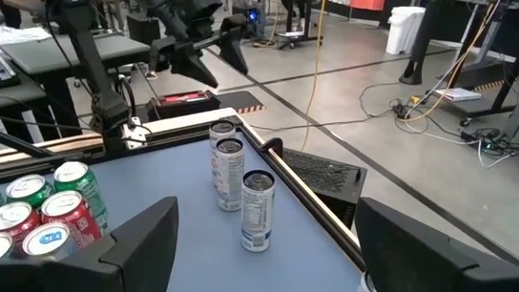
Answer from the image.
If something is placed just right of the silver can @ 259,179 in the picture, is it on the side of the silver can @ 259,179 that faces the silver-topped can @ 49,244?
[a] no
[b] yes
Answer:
[a]
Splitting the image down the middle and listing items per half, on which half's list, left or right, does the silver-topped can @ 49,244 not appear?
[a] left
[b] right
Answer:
[b]
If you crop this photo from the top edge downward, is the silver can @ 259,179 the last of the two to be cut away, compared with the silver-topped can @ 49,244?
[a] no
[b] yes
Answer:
[a]
